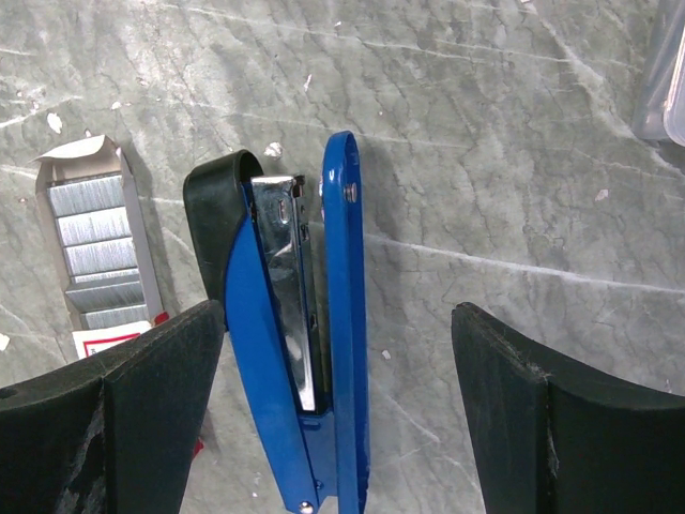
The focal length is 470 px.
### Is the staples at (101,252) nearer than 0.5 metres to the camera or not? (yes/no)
yes

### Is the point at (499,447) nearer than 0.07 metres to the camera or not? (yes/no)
no

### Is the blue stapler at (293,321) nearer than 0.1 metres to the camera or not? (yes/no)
no

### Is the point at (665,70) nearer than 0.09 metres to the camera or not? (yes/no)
no

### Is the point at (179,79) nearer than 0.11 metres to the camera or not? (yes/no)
no

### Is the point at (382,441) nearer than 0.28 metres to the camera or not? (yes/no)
yes

